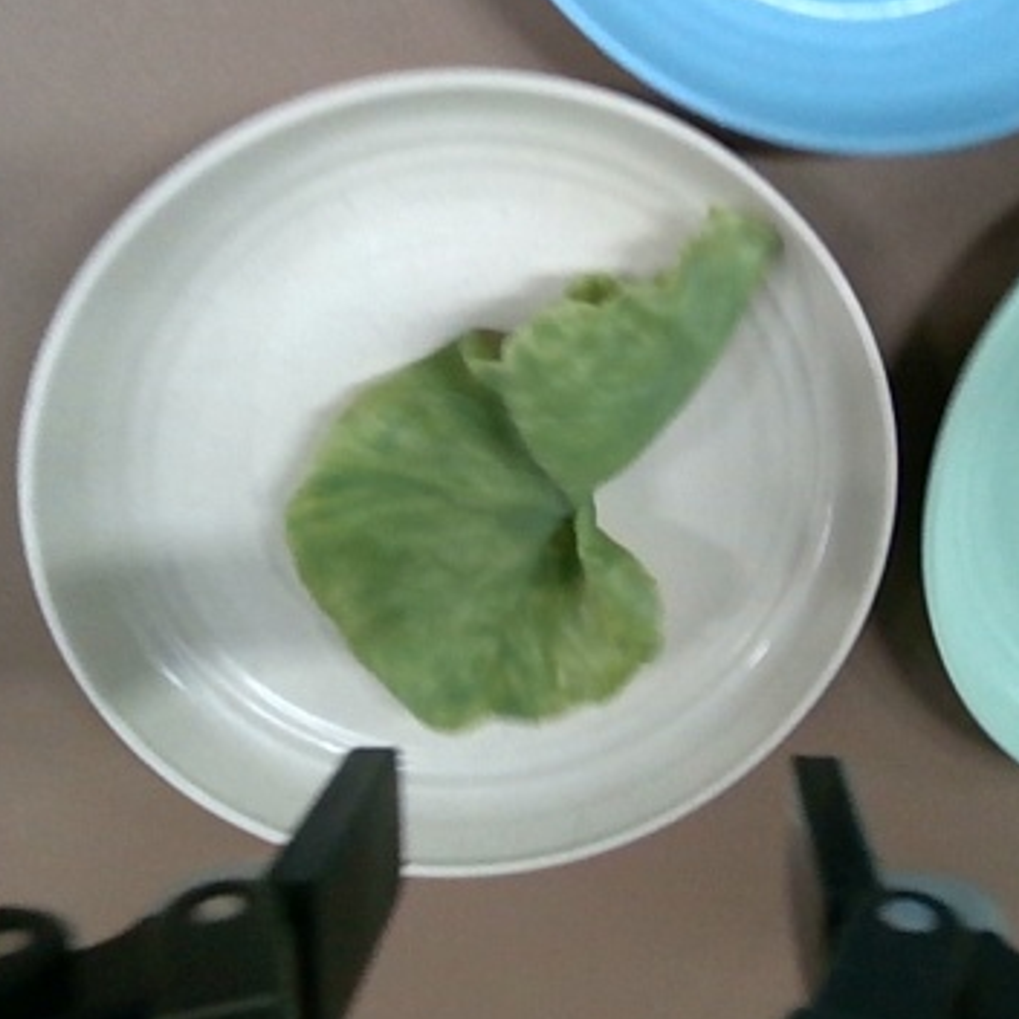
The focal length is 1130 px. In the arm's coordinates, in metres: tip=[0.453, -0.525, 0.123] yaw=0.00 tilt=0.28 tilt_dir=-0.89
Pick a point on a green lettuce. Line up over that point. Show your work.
Green lettuce: pixel (510, 510)
Where the gripper would land: (534, 537)
Error right in the picture ≈ -0.005 m
Error up in the picture ≈ 0.008 m
Picture right, in the arm's axes = (cos(yaw), sin(yaw)) = (cos(0.00), sin(0.00)) = (1.000, 0.000)
Picture up, in the arm's axes = (-sin(yaw), cos(yaw)) = (0.000, 1.000)
Move = error right · picture right + error up · picture up = -0.005 · (1.000, 0.000) + 0.008 · (0.000, 1.000) = (-0.005, 0.008) m
Target = tip + move = (0.453, -0.525) + (-0.005, 0.008) = (0.448, -0.517) m
Distance to move = √((-0.005)² + 0.008²) = 0.009 m
Lined up already (within 0.02 m)? 0.009 < 0.02, so yes
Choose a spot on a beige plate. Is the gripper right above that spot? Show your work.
Beige plate: pixel (224, 374)
Where the gripper would land: (534, 537)
Error right in the picture ≈ -0.067 m
Error up in the picture ≈ 0.044 m
Picture right, in the arm's axes = (cos(yaw), sin(yaw)) = (cos(0.00), sin(0.00)) = (1.000, 0.000)
Picture up, in the arm's axes = (-sin(yaw), cos(yaw)) = (0.000, 1.000)
Move = error right · picture right + error up · picture up = -0.067 · (1.000, 0.000) + 0.044 · (0.000, 1.000) = (-0.067, 0.044) m
Target = tip + move = (0.453, -0.525) + (-0.067, 0.044) = (0.386, -0.481) m
Distance to move = √((-0.067)² + 0.044²) = 0.080 m
Lined up (within 0.02 m)? 0.080 ≥ 0.02, so no
